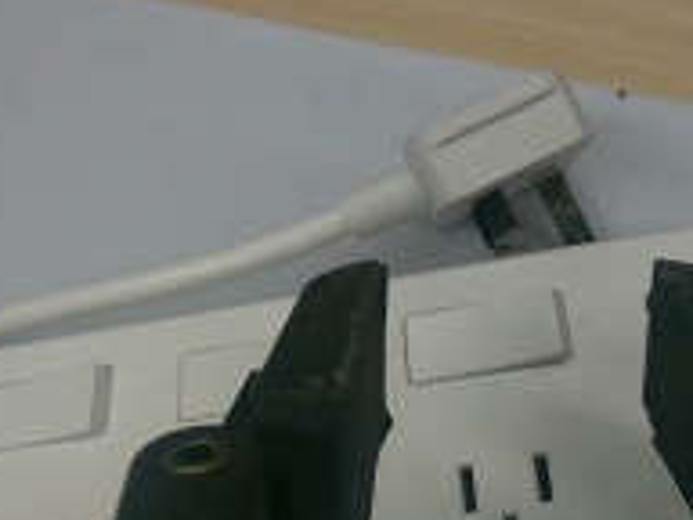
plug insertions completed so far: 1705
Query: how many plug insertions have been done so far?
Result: 1705 plug insertions have been completed so far.
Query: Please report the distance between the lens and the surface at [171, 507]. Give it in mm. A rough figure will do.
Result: 66 millimetres
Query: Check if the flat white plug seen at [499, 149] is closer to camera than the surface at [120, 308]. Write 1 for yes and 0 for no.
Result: 1
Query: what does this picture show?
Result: a white plug with its cable lies unplugged next to a white power strip, with dark gripper fingers in the foreground.
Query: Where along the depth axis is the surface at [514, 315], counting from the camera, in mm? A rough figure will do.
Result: 138 millimetres
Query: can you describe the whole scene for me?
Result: a white power strip with rocker switches and socket slots runs across the lower part of the view, partly blocked by two dark gripper fingers. behind it, a white plug on a thick white cable rests unplugged on a pale grey-blue surface. a strip of light wood grain shows along the top edge.
